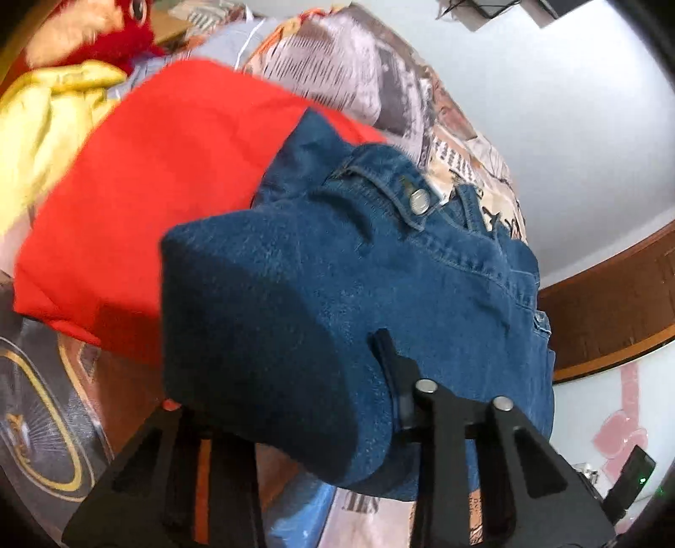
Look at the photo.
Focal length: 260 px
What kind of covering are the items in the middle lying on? A colourful printed fabric
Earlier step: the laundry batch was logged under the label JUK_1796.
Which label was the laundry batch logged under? JUK_1796
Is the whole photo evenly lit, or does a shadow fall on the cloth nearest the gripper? A dark shadow falls across part of the cloth nearest the gripper.
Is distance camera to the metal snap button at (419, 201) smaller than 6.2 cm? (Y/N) N.
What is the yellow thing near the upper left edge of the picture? It is a piece of crumpled yellow fabric.
